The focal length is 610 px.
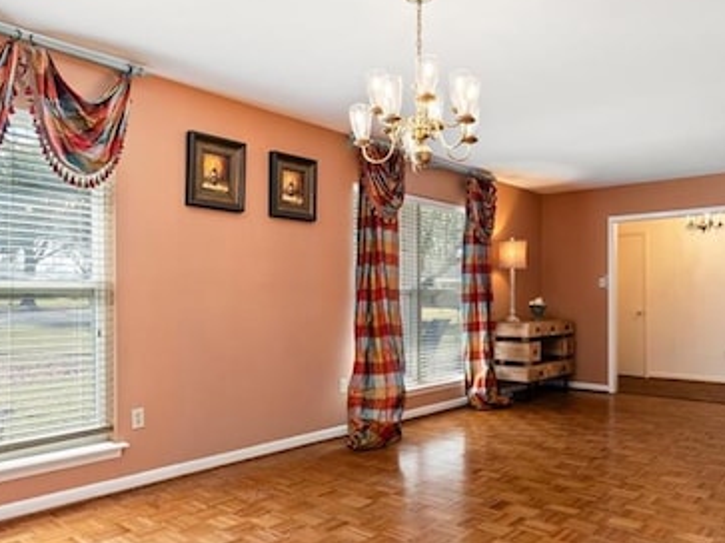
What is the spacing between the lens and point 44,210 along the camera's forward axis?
3.19 m

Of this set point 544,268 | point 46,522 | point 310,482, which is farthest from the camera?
point 544,268

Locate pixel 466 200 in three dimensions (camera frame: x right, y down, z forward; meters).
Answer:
(1.01, -0.68, 5.87)

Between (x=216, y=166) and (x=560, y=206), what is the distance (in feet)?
15.0

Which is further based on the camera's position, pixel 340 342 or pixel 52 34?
pixel 340 342

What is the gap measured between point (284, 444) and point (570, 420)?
2.57 m

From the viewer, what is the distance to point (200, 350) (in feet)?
12.4

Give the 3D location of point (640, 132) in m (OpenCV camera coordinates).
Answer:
(2.13, -1.05, 4.61)

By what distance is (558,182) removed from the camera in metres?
6.53

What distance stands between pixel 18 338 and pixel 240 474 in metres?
1.45

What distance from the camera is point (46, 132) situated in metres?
3.06

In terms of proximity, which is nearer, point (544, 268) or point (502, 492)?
point (502, 492)

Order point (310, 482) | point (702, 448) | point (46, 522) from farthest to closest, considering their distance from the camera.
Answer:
1. point (702, 448)
2. point (310, 482)
3. point (46, 522)

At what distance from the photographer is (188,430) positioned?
3690 mm

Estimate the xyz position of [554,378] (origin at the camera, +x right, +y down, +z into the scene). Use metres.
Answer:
(2.10, 1.17, 6.49)

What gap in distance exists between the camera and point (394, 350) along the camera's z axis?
4626mm

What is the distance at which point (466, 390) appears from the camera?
5872 mm

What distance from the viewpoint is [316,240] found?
4509 mm

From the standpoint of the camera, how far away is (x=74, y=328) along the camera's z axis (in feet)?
10.8

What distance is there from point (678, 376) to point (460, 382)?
3671 millimetres

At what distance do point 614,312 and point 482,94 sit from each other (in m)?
3.83

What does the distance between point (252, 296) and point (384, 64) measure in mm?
1704
